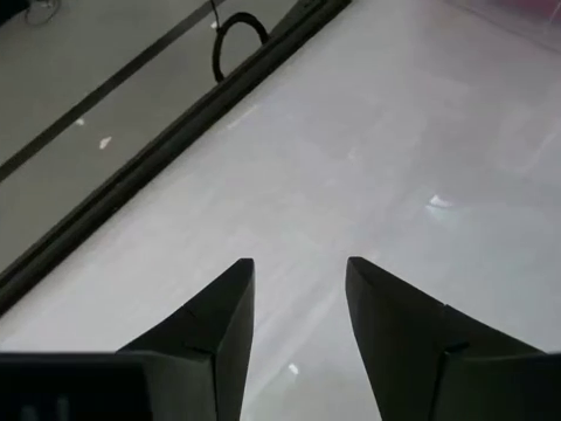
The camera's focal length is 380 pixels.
From the viewpoint of this photo, the spot at [376, 105] is 363 mm away.
Between the spot at [129, 33] and the spot at [78, 156], the distance is 673 mm.
For the spot at [130, 132] versus the spot at [129, 33], closer to the camera is the spot at [130, 132].
For the spot at [37, 316] versus the spot at [78, 156], the deeper object is the spot at [78, 156].
Looking through the camera, the spot at [289, 173] is about 341 mm away.
Measured from the camera, the spot at [182, 298] is 300 mm away.
